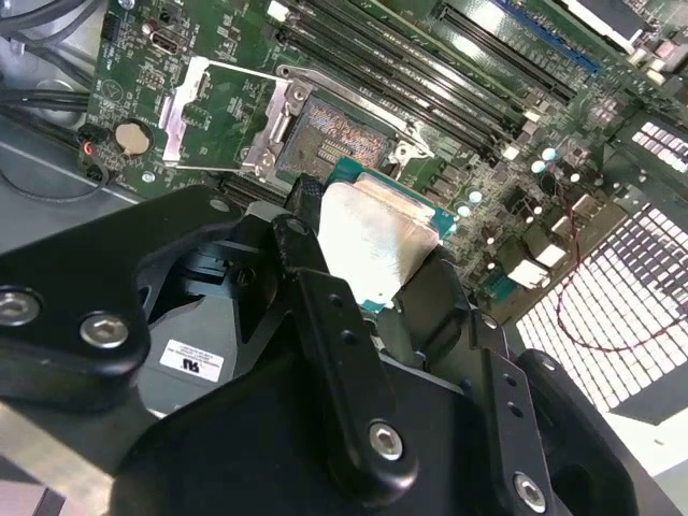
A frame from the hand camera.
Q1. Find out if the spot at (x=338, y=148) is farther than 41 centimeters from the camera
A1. No.

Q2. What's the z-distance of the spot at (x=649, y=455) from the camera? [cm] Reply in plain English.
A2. The distance between the lens and the spot at (x=649, y=455) is 49.5 centimeters.

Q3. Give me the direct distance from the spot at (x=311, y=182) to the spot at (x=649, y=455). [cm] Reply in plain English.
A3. The real-world distance between the spot at (x=311, y=182) and the spot at (x=649, y=455) is approximately 57.7 centimeters.

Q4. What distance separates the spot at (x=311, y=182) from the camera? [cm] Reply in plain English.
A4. From the viewpoint of this photo, the spot at (x=311, y=182) is 13.7 centimeters away.

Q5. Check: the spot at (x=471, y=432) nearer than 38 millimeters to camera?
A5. No.

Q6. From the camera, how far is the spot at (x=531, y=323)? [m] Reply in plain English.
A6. From where the picture was taken, the spot at (x=531, y=323) is about 0.284 meters away.

